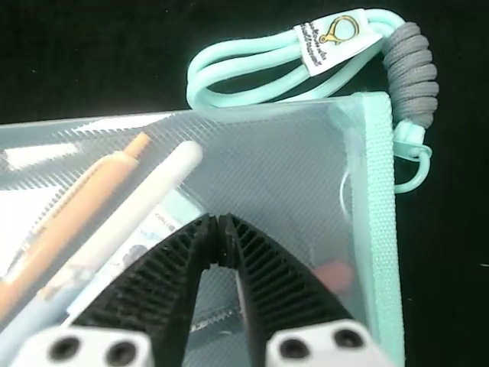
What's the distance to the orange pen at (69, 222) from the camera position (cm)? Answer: Looks like 13.8 cm.
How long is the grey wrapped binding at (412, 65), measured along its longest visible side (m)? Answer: I'd guess 0.040 m.
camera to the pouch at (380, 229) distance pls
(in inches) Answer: 5.2 in or so.
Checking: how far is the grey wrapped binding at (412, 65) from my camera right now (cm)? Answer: Roughly 13.4 cm.
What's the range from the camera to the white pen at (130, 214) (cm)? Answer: I'd say 13.9 cm.
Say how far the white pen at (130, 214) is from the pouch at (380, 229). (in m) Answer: They're about 0.098 m apart.
